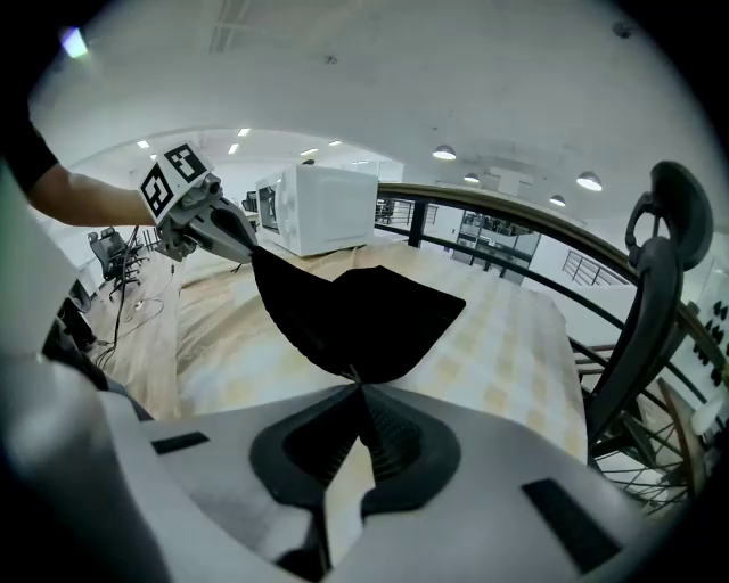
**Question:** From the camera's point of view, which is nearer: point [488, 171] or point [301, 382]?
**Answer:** point [301, 382]

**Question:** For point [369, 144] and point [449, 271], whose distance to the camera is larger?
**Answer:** point [369, 144]

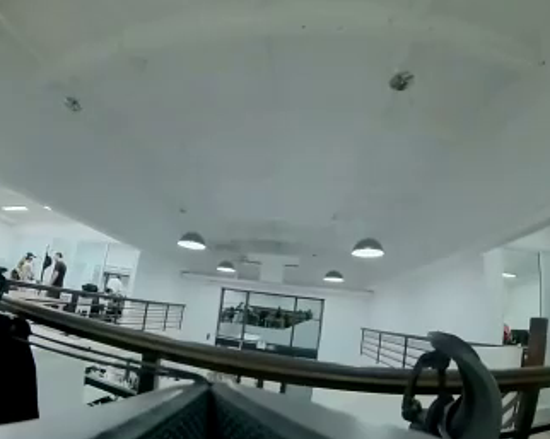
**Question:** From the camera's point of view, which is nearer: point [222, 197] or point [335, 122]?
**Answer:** point [335, 122]

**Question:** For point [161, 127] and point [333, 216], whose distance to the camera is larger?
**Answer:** point [333, 216]

